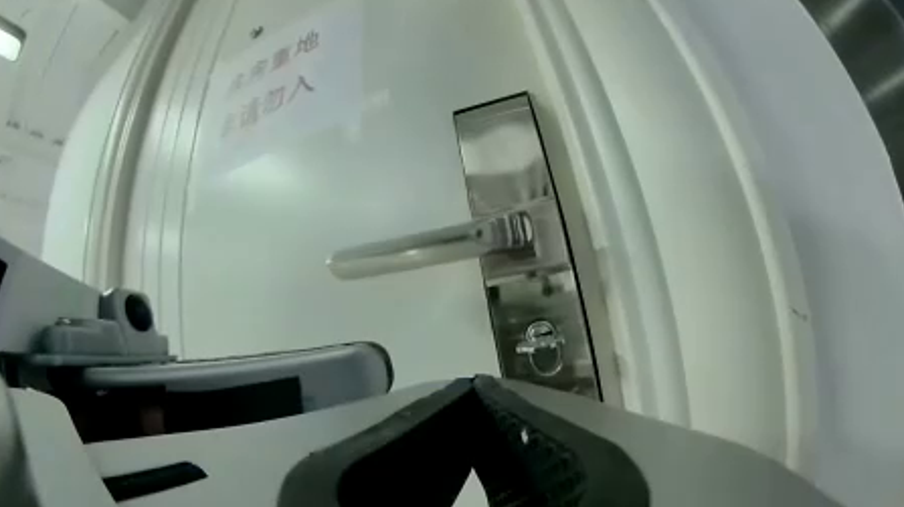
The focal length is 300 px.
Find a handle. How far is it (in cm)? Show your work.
Position in the image: (506, 233)
Edge pixels: (330, 266), (533, 228)
Size in the image = √((533 - 330)² + (266 - 228)²) = 207 px
Real size ≈ 12.7 cm
Distance from the camera = focal length · real size / size in the image = 300 · 12.7 / 207 = 18.4 cm
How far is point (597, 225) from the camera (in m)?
0.213
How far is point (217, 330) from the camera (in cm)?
29.3
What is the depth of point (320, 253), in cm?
27.5
